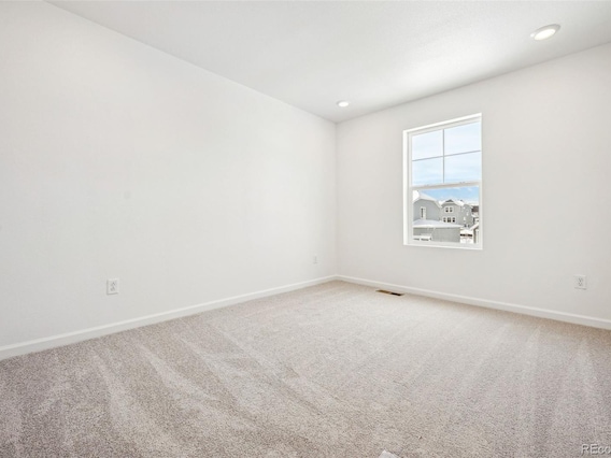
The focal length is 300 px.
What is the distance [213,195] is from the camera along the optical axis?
125 inches

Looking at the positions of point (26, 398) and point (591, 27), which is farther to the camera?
point (591, 27)

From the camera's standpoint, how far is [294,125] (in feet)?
13.4

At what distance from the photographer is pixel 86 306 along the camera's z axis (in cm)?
237

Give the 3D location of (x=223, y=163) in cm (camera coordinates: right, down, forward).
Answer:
(-89, -70, 326)

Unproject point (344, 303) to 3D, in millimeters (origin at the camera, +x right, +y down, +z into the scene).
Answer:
(441, 841, 3393)

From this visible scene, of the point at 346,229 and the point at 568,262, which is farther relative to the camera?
the point at 346,229

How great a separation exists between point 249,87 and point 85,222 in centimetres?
222

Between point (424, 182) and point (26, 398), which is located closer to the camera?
point (26, 398)

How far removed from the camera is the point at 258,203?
364cm

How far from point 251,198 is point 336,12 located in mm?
2005

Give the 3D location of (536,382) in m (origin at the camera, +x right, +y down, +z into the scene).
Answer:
(1.33, 0.88, 1.73)

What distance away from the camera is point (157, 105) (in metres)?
2.76

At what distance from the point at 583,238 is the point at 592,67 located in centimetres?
150

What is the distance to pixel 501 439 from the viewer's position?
1.27 meters

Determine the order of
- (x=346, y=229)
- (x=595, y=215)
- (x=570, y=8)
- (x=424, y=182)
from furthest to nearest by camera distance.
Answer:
(x=346, y=229), (x=424, y=182), (x=595, y=215), (x=570, y=8)

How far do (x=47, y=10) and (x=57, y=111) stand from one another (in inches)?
28.1

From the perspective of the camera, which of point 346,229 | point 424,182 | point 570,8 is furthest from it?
point 346,229

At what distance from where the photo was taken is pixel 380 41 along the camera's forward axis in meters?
2.58

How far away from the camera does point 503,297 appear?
3137mm

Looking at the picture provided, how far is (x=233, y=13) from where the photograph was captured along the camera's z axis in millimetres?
2262

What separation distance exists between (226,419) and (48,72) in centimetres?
264

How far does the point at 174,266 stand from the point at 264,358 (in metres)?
1.38
